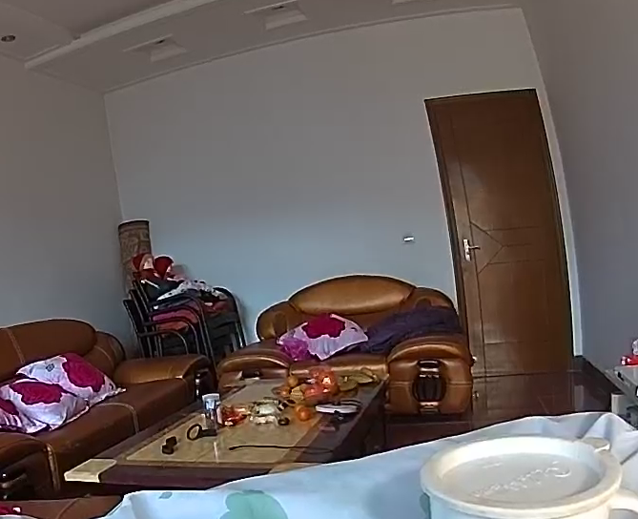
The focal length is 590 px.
(1) i need the depth for the spot at (513, 265)
(in meters)
Solution: That's 4.35 metres.
(2) i need the depth for the spot at (156, 417)
(in meters)
Solution: That's 2.93 metres.
(3) i need the depth for the spot at (379, 30)
(in meters)
Solution: That's 4.50 metres.
(4) i need the depth for the spot at (226, 455)
(in meters)
Solution: That's 1.63 metres.
(5) i need the depth for the spot at (28, 423)
(in meters)
Solution: That's 2.26 metres.
(6) i need the depth for the spot at (49, 463)
(in meters)
Solution: That's 2.05 metres.
(7) The spot at (534, 129): more than 9 metres from the lens or not?
Solution: No.
